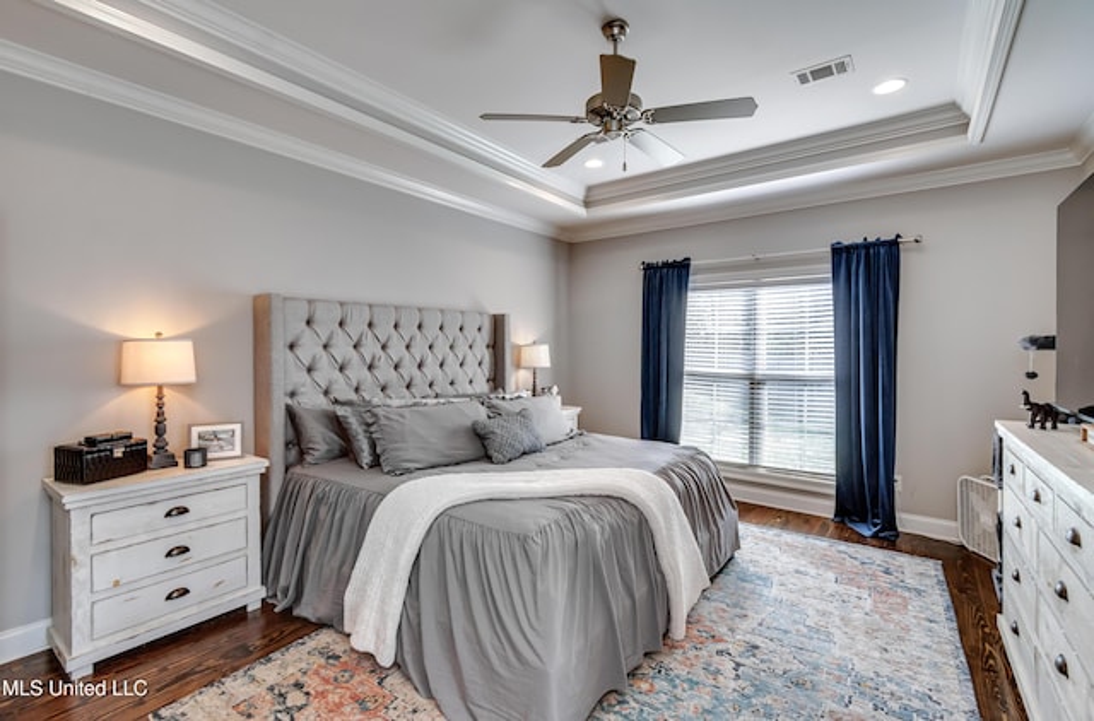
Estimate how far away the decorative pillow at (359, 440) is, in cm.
282.8
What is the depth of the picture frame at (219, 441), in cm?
269.6
